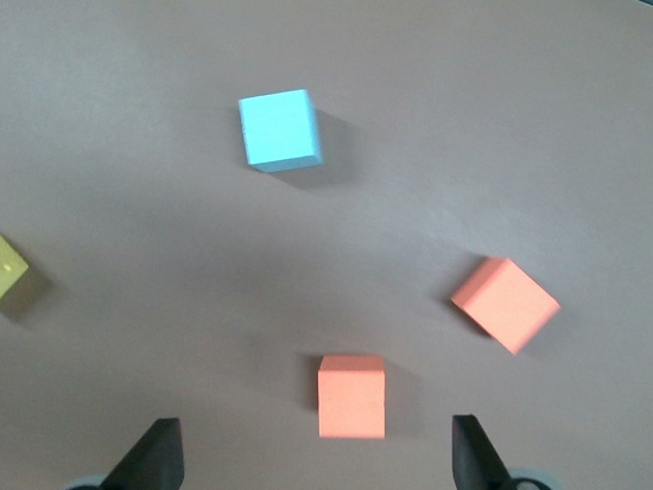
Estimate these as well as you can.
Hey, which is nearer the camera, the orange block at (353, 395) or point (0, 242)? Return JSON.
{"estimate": "orange block at (353, 395)"}
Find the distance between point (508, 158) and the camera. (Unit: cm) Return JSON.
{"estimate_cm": 44.8}
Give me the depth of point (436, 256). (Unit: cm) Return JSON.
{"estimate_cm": 45.7}
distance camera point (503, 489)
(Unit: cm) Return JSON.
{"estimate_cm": 10.3}
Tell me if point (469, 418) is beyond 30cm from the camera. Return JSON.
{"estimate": false}
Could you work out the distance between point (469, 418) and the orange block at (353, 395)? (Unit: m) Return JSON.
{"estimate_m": 0.282}
